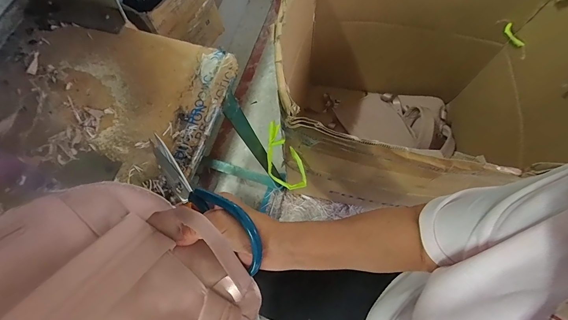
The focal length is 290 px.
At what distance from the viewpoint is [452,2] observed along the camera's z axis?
0.822 m

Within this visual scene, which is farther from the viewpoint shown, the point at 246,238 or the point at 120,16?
the point at 120,16

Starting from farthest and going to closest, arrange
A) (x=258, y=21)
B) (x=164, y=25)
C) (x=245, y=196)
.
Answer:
(x=258, y=21) → (x=245, y=196) → (x=164, y=25)

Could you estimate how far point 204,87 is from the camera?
39.1 centimetres

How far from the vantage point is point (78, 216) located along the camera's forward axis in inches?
9.86

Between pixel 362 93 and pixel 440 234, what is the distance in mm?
944

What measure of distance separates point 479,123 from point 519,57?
0.506 metres

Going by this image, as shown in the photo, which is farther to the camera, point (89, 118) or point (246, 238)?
point (89, 118)

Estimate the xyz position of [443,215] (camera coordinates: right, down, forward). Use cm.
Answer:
(16.6, 5.8, 30.1)

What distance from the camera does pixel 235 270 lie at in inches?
10.44

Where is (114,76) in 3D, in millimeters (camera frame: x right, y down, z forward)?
(-238, -117, 407)

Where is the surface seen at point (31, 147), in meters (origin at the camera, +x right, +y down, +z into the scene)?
(-0.323, -0.016, 0.370)

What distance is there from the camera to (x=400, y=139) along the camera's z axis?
3.565 ft

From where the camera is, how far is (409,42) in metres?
1.188

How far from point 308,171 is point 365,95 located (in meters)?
0.569

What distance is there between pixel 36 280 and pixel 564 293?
14.64 inches

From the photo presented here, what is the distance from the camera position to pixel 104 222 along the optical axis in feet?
0.848

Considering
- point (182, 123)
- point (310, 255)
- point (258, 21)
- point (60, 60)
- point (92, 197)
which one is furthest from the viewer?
point (258, 21)

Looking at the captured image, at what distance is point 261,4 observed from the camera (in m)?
1.456

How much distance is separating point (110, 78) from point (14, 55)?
0.153 metres

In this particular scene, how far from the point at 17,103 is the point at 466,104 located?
1.377m

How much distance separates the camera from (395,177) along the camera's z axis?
0.652 m

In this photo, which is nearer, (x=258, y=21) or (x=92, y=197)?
(x=92, y=197)
